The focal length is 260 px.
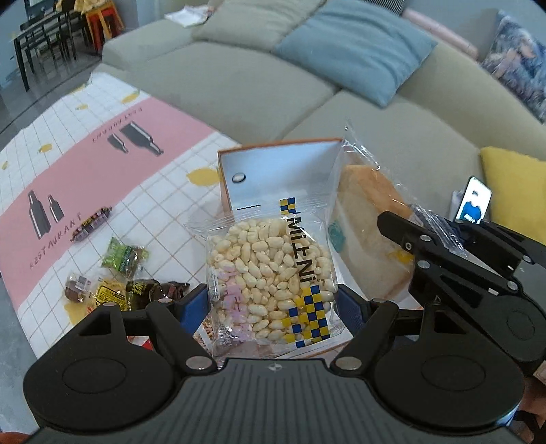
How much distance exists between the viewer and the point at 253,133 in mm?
567

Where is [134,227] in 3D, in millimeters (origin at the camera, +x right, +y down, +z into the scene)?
(-251, -1, 409)

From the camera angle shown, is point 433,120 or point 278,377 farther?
point 433,120

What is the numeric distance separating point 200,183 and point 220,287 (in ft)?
1.231

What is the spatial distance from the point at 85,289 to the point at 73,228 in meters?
0.155

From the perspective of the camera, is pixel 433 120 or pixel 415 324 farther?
pixel 433 120

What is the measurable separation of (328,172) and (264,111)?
26.7cm

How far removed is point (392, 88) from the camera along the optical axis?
64.8cm

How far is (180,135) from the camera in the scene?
53.8 cm

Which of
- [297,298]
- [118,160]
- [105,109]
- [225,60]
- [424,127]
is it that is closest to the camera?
[297,298]

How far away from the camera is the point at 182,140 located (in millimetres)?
529

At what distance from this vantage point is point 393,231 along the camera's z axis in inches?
5.99

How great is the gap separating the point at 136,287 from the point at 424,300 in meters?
0.339

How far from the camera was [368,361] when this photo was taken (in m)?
0.060

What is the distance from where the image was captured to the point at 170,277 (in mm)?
373

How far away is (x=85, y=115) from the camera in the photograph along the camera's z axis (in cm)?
56.6

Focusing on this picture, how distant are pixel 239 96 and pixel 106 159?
389mm

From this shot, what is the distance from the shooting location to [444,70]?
646 mm

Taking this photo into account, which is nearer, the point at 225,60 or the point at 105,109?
the point at 105,109

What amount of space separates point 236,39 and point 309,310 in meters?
1.043

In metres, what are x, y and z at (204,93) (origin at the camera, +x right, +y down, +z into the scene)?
(-0.197, -0.383, 0.635)

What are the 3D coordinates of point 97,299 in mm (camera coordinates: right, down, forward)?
(-265, 107, 304)

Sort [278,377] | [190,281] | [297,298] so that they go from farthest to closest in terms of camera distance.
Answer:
[190,281] → [297,298] → [278,377]
